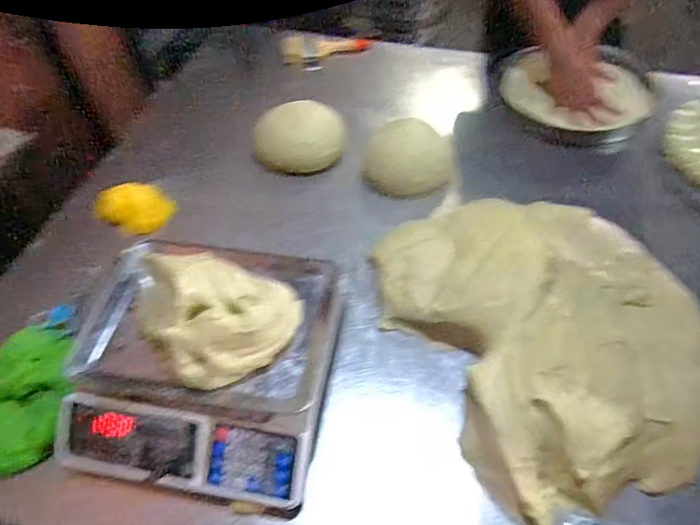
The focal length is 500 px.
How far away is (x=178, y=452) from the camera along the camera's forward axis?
0.61m

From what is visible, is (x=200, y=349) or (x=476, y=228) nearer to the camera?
(x=200, y=349)

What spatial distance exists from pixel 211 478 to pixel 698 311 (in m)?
0.70

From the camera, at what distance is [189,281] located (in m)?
0.62

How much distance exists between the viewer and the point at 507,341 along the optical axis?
671 mm

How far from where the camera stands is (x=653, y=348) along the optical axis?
25.94 inches

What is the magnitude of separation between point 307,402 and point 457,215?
41.3 cm

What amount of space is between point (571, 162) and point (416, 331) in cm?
58.7

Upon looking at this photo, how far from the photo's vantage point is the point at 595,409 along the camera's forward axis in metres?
0.60

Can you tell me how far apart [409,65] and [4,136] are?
1075mm

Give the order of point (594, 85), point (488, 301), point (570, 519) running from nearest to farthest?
point (570, 519) < point (488, 301) < point (594, 85)

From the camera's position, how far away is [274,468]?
23.94 inches

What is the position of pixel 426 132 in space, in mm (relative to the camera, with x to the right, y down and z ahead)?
(147, -250, 955)

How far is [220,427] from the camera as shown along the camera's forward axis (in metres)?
0.61

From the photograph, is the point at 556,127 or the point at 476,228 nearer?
the point at 476,228

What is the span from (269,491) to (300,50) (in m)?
0.97

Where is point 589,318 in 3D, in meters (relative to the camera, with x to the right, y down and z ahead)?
(0.331, 0.078, 0.688)

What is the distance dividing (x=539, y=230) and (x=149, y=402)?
618 millimetres

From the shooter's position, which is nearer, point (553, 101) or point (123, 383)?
point (123, 383)

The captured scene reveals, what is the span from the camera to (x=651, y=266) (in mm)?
730

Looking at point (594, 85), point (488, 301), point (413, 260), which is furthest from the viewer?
point (594, 85)

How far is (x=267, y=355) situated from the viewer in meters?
0.63

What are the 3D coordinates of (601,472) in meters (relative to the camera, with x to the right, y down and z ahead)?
(0.299, 0.250, 0.591)
